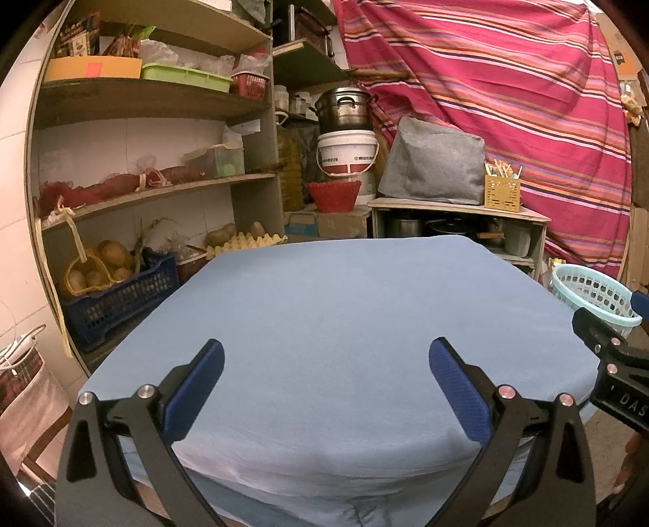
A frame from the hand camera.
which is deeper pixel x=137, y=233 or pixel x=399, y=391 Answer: pixel x=137, y=233
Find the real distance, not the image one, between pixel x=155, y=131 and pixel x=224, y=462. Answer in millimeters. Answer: around 940 millimetres
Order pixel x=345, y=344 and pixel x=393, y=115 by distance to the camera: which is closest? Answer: pixel x=345, y=344
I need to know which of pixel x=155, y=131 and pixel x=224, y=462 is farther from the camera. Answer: pixel x=155, y=131
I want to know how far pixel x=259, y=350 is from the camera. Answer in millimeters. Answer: around 278 millimetres
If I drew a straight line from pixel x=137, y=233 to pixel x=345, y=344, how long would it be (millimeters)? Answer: around 766 millimetres
